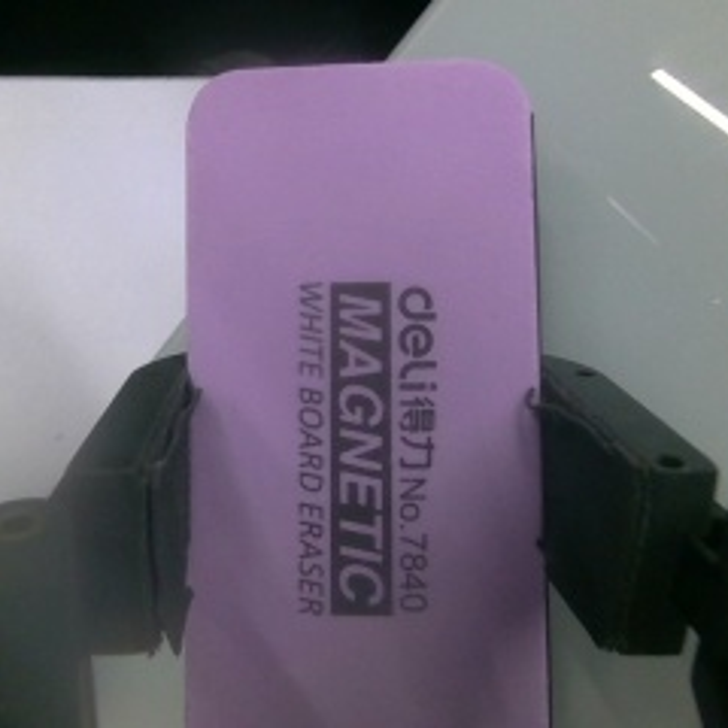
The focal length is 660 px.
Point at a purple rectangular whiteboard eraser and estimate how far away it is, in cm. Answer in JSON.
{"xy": [368, 583], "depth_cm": 8.8}
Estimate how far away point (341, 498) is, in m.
0.089
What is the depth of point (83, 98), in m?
0.408
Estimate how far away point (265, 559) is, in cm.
8.9
